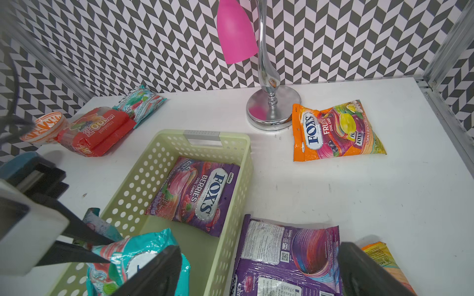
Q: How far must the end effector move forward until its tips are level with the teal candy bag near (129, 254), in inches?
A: 2.2 in
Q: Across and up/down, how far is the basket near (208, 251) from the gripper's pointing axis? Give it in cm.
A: 7.6 cm left, 17.3 cm down
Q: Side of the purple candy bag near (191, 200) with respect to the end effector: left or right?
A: left
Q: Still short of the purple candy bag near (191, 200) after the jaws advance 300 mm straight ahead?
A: no
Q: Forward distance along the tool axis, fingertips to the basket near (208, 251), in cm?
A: 12.0 cm
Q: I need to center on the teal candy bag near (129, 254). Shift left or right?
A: left
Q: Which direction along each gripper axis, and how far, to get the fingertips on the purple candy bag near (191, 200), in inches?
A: 4.5 in left, 4.9 in down, 7.1 in forward
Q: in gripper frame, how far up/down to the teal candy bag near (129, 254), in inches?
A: 3.4 in down
